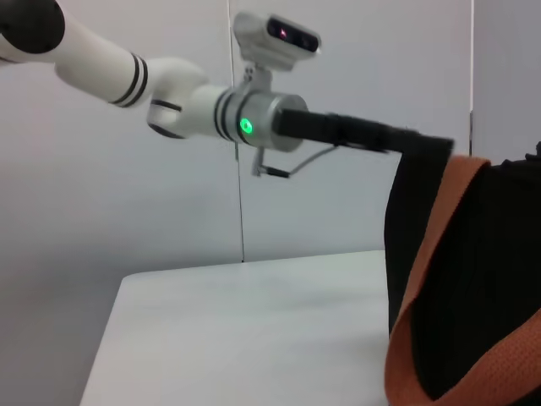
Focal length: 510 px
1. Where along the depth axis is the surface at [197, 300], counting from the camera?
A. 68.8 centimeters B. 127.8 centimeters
A.
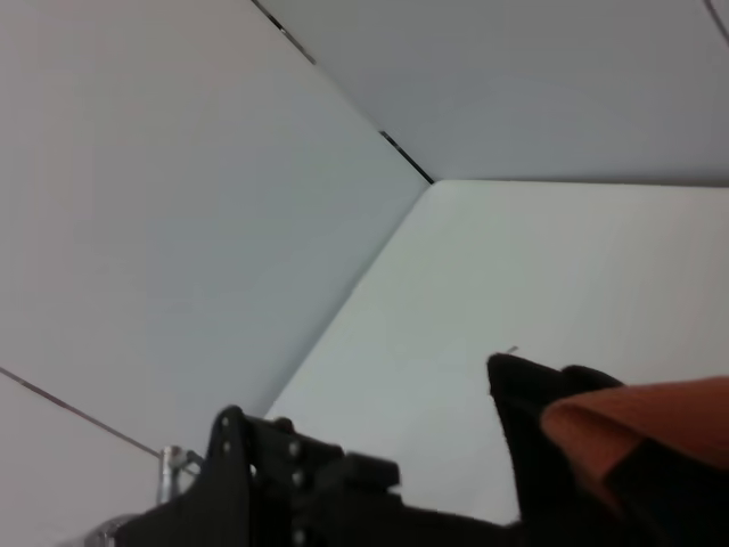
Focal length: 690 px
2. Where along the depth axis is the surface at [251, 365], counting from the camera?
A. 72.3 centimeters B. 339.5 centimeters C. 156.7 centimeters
A.
